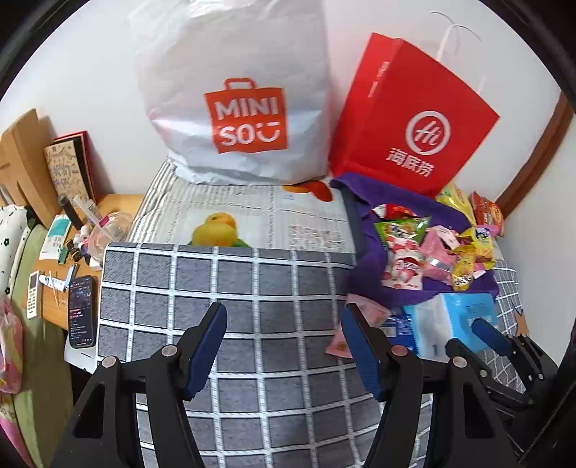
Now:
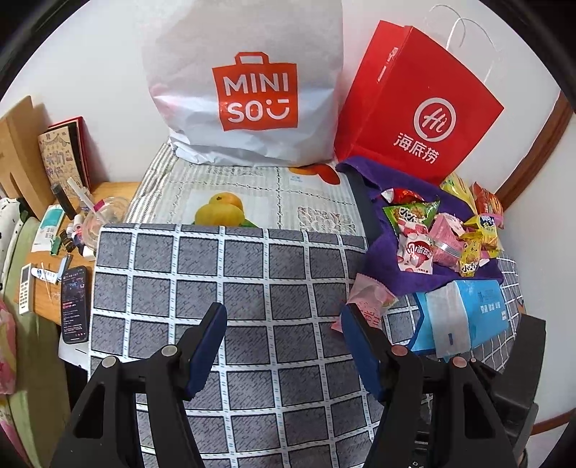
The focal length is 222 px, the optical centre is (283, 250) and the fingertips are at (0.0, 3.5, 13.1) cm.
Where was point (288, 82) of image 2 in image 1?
[276, 106]
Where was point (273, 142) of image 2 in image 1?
[265, 163]
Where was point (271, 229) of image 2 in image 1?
[262, 249]
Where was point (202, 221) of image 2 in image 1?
[198, 240]
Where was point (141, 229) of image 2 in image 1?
[142, 249]
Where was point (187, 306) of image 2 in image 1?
[184, 319]
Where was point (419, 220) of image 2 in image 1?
[409, 236]
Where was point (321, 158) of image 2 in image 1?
[314, 175]
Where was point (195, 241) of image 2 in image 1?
[190, 260]
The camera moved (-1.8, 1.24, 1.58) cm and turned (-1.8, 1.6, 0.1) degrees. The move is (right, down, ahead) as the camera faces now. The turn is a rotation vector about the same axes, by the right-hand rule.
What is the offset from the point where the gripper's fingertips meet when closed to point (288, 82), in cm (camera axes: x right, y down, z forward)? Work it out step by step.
In image 1: (276, 106)
Lens distortion: too large to triangulate
Depth ≈ 18.2 cm
Right of the camera ≈ 0.5 cm
Down from the camera ≈ -17.4 cm
Offset = (right, down, depth) − fingertips = (0.5, -17.4, 18.2) − (0.0, 3.5, 13.1) = (0.5, -20.9, 5.1) cm
Between the fingers? no
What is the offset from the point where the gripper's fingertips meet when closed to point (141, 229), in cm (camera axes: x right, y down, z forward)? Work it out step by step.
In image 1: (142, 249)
Lens distortion: too large to triangulate
Depth ≈ 17.4 cm
Right of the camera ≈ -13.1 cm
Down from the camera ≈ -1.9 cm
Offset = (right, down, depth) − fingertips = (-13.1, -1.9, 17.4) − (0.0, 3.5, 13.1) = (-13.1, -5.4, 4.3) cm
Between the fingers? no
